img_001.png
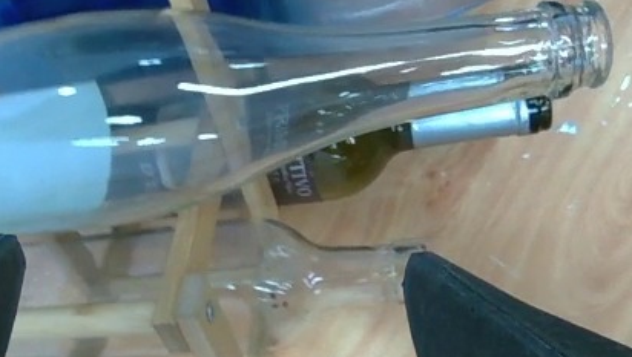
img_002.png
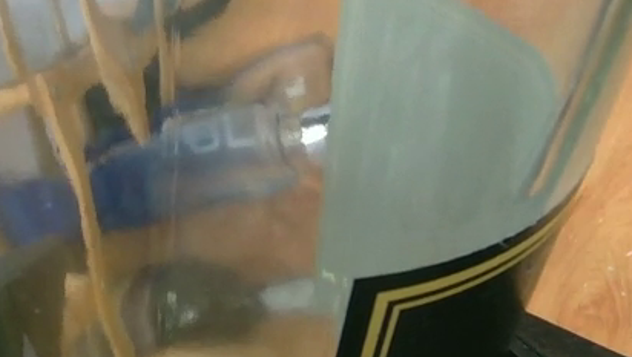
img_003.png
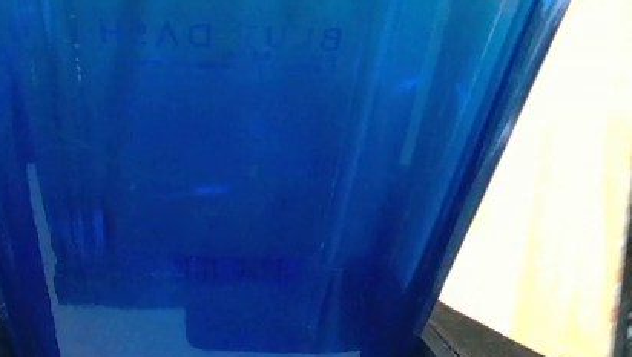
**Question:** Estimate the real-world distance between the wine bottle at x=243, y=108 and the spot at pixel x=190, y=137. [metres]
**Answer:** ~0.006 m

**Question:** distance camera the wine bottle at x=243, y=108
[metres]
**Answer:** ~0.066 m

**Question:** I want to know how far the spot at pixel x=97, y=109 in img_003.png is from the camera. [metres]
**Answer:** ~0.064 m

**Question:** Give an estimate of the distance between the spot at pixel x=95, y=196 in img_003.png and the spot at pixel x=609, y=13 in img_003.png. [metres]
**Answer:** ~0.362 m

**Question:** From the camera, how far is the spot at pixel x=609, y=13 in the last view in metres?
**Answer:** ~0.374 m

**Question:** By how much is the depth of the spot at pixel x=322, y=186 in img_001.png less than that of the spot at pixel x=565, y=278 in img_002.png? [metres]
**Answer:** 0.057 m

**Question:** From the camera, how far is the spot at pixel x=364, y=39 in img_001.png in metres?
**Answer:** ~0.227 m

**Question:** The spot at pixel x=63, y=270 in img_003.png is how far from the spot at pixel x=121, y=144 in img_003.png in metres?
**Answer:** ~0.021 m

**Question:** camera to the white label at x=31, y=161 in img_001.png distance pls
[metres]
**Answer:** ~0.235 m

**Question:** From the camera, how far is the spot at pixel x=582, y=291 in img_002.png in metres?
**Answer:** ~0.416 m

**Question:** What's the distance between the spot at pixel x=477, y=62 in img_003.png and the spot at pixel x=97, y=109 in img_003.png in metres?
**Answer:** ~0.038 m

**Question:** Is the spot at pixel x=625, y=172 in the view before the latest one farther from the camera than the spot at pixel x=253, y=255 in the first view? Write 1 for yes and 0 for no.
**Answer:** 1

